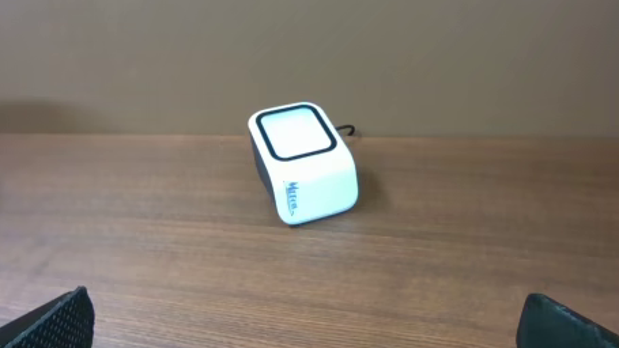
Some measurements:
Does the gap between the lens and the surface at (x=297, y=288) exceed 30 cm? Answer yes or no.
yes
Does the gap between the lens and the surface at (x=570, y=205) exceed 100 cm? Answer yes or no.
no
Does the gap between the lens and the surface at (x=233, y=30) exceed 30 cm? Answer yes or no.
yes
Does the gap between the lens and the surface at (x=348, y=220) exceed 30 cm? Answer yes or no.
yes
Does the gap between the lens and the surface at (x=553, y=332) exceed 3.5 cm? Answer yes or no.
yes
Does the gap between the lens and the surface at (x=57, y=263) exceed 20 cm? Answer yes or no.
yes
